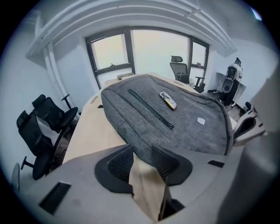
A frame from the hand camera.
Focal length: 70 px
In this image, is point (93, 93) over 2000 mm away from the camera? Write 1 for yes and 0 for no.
0
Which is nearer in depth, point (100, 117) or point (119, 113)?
point (119, 113)
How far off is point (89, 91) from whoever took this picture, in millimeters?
1166
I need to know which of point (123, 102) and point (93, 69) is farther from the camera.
point (93, 69)
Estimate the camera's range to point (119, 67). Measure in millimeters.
1258
